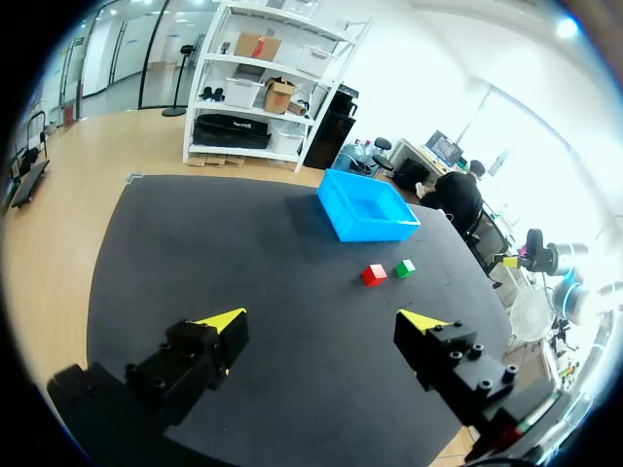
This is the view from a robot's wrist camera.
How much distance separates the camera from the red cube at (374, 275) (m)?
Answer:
I'd say 0.354m.
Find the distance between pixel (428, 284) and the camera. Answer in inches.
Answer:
Depth: 17.7in.
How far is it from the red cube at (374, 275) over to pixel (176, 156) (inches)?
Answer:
approx 75.9in
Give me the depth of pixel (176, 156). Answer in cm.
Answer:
Its depth is about 140.7cm.
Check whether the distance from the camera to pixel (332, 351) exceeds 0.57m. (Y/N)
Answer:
N
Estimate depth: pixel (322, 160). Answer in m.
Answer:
Roughly 2.163m.
